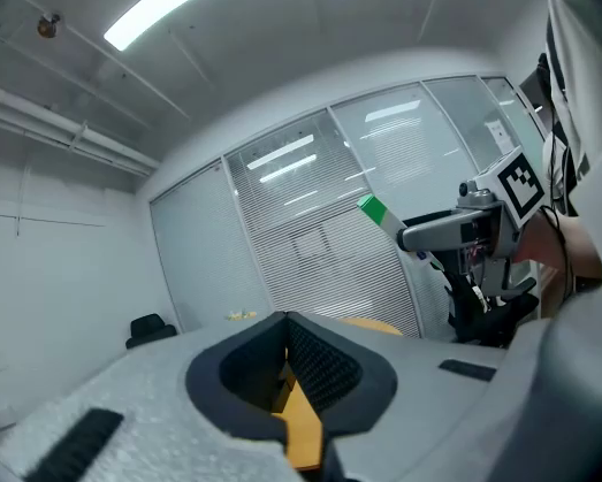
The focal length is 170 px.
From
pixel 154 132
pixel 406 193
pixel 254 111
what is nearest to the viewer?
pixel 406 193

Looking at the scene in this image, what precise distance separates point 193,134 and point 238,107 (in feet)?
1.955

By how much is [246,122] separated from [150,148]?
1.453m

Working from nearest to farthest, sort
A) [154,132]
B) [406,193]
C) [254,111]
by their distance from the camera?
[406,193] < [254,111] < [154,132]

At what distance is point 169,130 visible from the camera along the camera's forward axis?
1567 mm

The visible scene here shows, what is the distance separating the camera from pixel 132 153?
1.169 m

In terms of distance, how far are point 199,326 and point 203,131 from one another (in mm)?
2090

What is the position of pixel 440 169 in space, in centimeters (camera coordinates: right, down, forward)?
(124.6, -60.3, 126.1)

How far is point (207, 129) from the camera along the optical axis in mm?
1501

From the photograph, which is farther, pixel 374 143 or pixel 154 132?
pixel 154 132

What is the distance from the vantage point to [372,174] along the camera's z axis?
1.335 metres

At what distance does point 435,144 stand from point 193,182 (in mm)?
2382

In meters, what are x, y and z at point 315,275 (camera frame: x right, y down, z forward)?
(0.121, 0.276, 1.383)

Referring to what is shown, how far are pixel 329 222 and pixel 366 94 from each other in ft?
4.305

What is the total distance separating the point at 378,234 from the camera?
4.370 ft

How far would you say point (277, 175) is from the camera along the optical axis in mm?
1423

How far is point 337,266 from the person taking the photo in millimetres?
1365

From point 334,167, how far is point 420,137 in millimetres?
883

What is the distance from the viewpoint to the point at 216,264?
149.0 cm

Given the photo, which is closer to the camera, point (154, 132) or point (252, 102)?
point (252, 102)

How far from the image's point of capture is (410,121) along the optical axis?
50.48 inches

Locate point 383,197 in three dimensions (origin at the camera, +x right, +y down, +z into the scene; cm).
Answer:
(67.6, -34.6, 132.7)

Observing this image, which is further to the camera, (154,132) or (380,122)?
(154,132)
